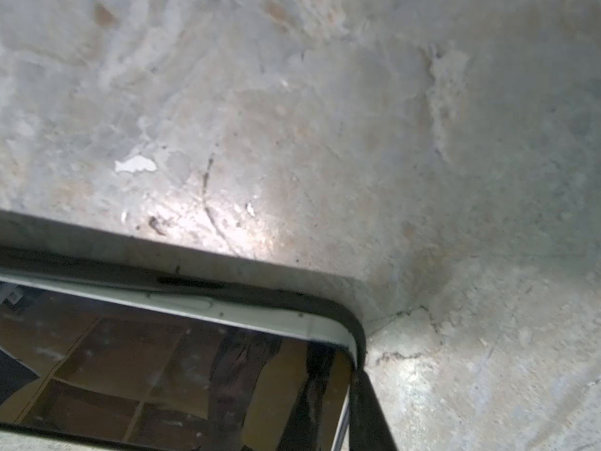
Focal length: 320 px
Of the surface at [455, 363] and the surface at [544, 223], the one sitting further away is the surface at [455, 363].
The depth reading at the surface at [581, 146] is 7.0cm.
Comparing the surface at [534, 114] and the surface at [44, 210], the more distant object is the surface at [44, 210].
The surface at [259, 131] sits 8.1cm from the camera.
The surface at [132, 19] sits 7.4cm from the camera.
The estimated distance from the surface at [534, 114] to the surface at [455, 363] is 7.5cm.
